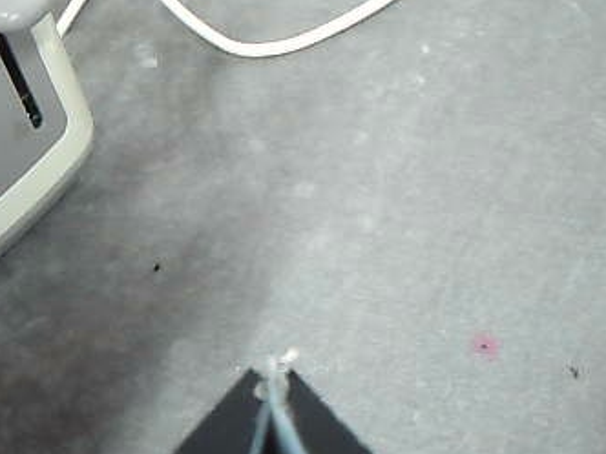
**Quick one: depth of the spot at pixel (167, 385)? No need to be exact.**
14 inches or so.

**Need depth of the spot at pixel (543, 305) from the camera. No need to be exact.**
It's 14 inches away.

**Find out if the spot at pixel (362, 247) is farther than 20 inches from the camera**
nope

